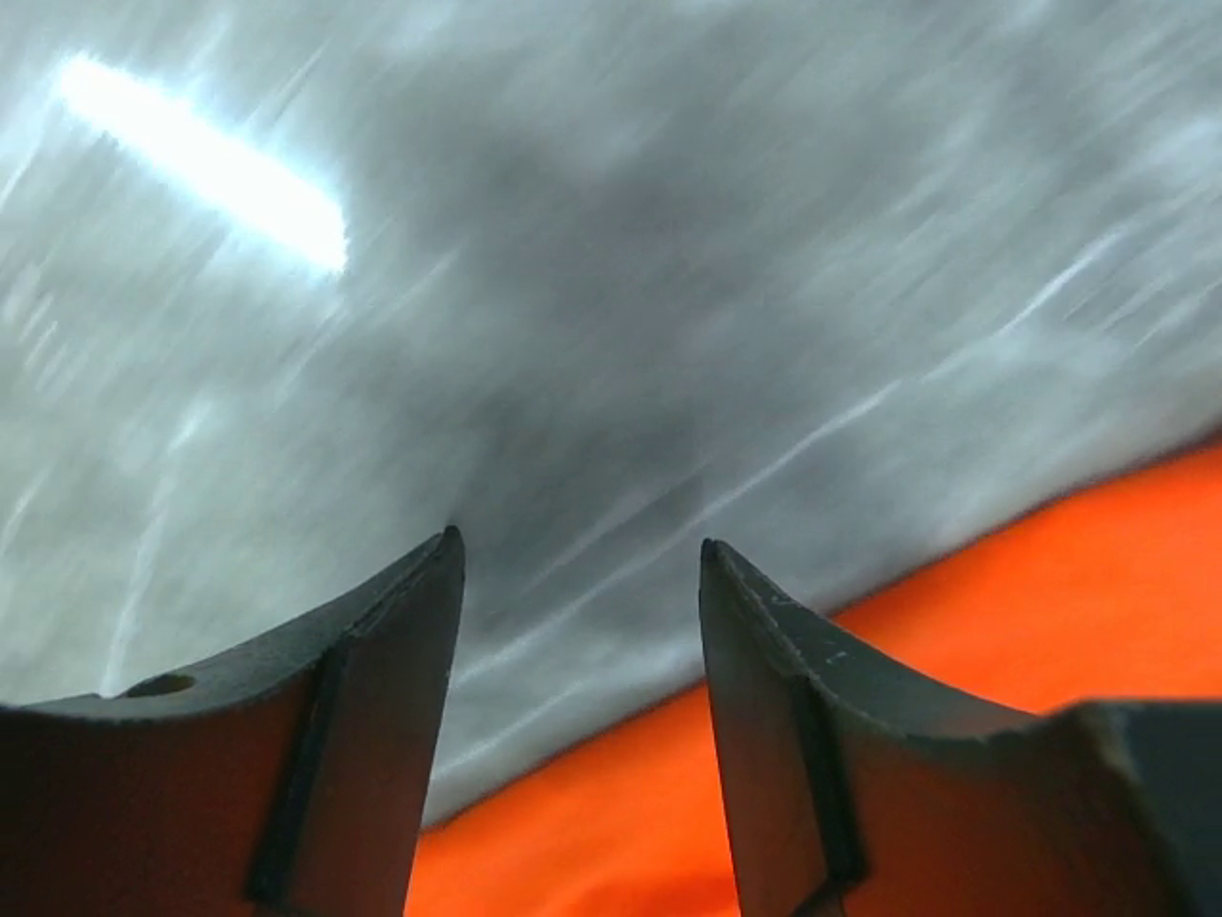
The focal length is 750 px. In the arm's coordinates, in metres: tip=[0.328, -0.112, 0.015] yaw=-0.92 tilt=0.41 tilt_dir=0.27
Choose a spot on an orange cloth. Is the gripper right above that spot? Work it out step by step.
Orange cloth: at (1089, 600)
Spot straight below the gripper: (575, 537)
Gap right in the picture ≈ 0.122 m
Gap up in the picture ≈ -0.025 m
Picture right, in the arm's axes = (cos(yaw), sin(yaw)) = (cos(-0.92), sin(-0.92)) = (0.606, -0.796)
Picture up, in the arm's axes = (-sin(yaw), cos(yaw)) = (0.796, 0.606)
Move = gap right * picture right + gap up * picture up = 0.122 * (0.606, -0.796) + (-0.025) * (0.796, 0.606) = (0.054, -0.112) m
Goal = tip + move = (0.328, -0.112) + (0.054, -0.112) = (0.382, -0.224) m
Length of the move = sqrt(0.054^2 + (-0.112)^2) = 0.124 m
Lined up (within 0.02 m)? 0.124 >= 0.02, so no
